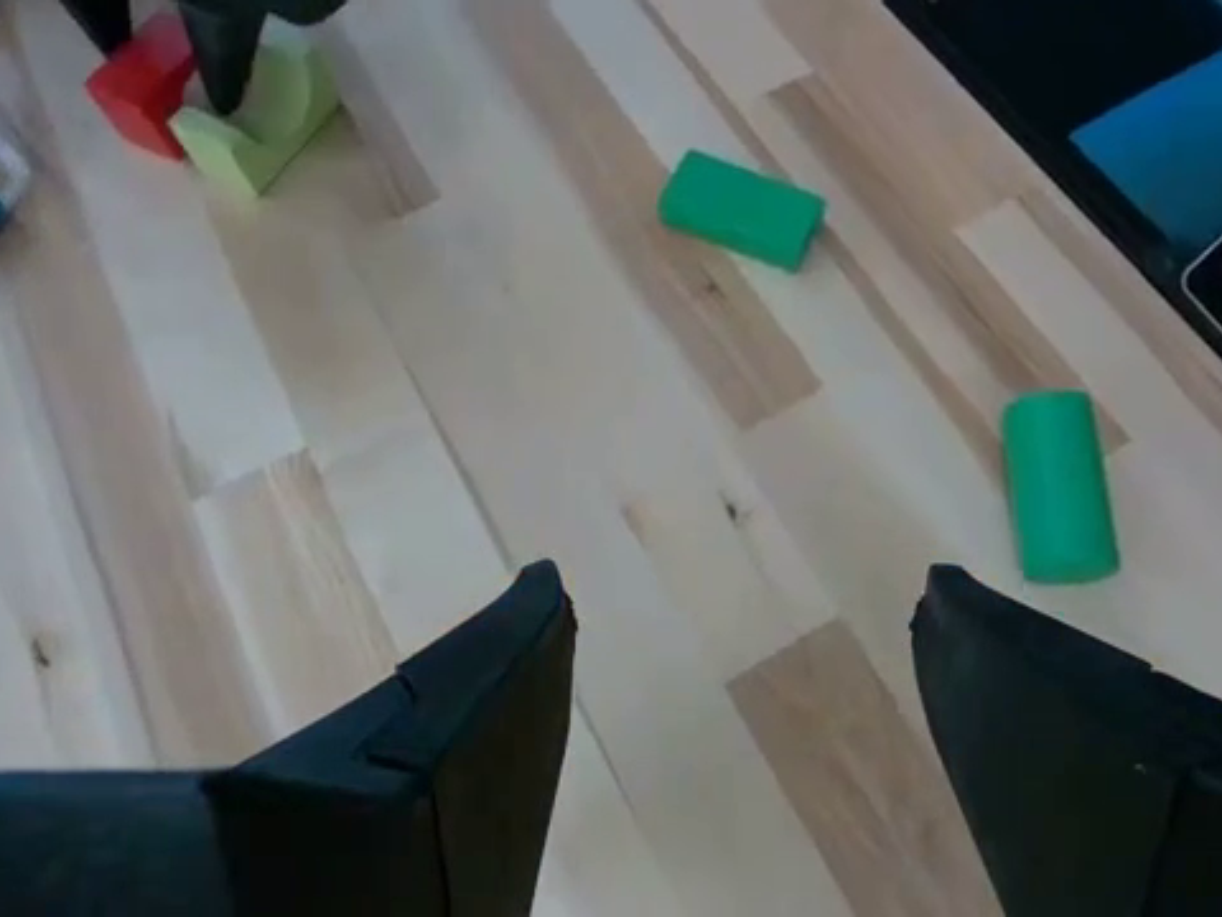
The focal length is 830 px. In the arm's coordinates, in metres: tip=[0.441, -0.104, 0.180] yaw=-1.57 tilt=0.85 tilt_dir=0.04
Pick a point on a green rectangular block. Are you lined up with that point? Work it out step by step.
Green rectangular block: at (739, 207)
Spot straight below the gripper: (729, 785)
Gap right in the image: about 0.012 m
Gap up in the image: about 0.209 m
Image right, in the arm's axes = (cos(yaw), sin(yaw)) = (cos(-1.57), sin(-1.57)) = (0.001, -1.000)
Image up, in the arm's axes = (-sin(yaw), cos(yaw)) = (1.000, 0.001)
Move = gap right * image right + gap up * image up = 0.012 * (0.001, -1.000) + 0.209 * (1.000, 0.001) = (0.209, -0.012) m
Target = tip + move = (0.441, -0.104) + (0.209, -0.012) = (0.650, -0.116) m
Length of the move = sqrt(0.209^2 + (-0.012)^2) = 0.209 m
Lined up (within 0.02 m)? 0.209 >= 0.02, so no
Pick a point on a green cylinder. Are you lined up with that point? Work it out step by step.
Green cylinder: at (1050, 431)
Spot straight below the gripper: (729, 785)
Gap right in the image: about 0.111 m
Gap up in the image: about 0.105 m
Image right, in the arm's axes = (cos(yaw), sin(yaw)) = (cos(-1.57), sin(-1.57)) = (0.001, -1.000)
Image up, in the arm's axes = (-sin(yaw), cos(yaw)) = (1.000, 0.001)
Move = gap right * image right + gap up * image up = 0.111 * (0.001, -1.000) + 0.105 * (1.000, 0.001) = (0.105, -0.111) m
Target = tip + move = (0.441, -0.104) + (0.105, -0.111) = (0.546, -0.215) m
Length of the move = sqrt(0.105^2 + (-0.111)^2) = 0.153 m
Lined up (within 0.02 m)? 0.153 >= 0.02, so no
